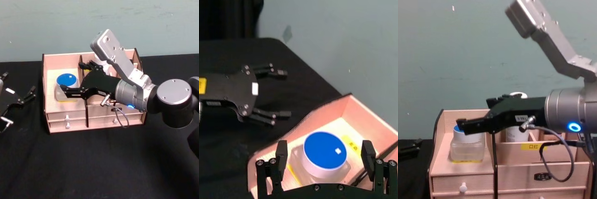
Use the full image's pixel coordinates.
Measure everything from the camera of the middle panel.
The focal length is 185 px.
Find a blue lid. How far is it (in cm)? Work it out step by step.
Pixel: (324, 149)
Opposite edges: (309, 135), (340, 165)
Size in pixels = √((340 - 309)² + (165 - 135)²) = 43 px
Physical size ≈ 5.1 cm
Distance = focal length × physical size / size in pixels = 185 × 5.1 / 43 = 21.9 cm
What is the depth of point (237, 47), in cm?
65.9
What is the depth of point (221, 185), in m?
0.288
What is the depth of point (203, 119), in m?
0.381
